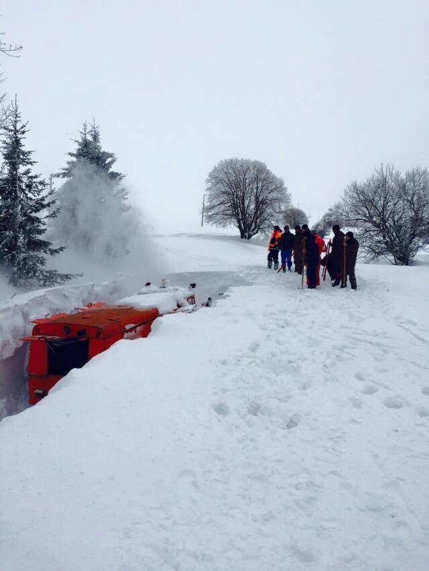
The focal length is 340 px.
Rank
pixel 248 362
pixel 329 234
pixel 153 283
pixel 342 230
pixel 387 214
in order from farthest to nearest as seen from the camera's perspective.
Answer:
pixel 329 234
pixel 342 230
pixel 387 214
pixel 153 283
pixel 248 362

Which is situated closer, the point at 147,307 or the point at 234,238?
the point at 147,307

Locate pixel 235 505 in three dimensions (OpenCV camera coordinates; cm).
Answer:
(15, 156, 240)

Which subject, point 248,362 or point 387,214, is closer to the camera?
point 248,362

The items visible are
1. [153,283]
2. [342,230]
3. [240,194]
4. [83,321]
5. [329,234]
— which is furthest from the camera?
[329,234]

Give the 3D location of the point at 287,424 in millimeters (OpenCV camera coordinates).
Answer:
(762, 1444, 3525)

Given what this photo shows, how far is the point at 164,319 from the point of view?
20.5 ft

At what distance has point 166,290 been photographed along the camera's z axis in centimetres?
933

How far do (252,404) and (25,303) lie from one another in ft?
25.3

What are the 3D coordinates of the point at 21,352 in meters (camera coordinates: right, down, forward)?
(-4.29, 1.50, 7.55)

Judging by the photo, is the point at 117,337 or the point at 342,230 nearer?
the point at 117,337

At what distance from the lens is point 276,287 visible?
1159 centimetres

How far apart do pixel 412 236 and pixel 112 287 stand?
20.4 m

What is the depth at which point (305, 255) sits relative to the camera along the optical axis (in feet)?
36.5

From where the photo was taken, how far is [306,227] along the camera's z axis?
11.5 meters

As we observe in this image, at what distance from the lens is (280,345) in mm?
5781

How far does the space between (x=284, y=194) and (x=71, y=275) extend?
27.4m

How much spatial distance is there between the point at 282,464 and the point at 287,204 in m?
36.8

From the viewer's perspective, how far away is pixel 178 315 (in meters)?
6.59

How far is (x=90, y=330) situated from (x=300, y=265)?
962cm

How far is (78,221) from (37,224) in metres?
4.30

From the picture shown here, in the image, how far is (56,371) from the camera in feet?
18.5

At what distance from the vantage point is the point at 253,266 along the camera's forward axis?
55.5 feet
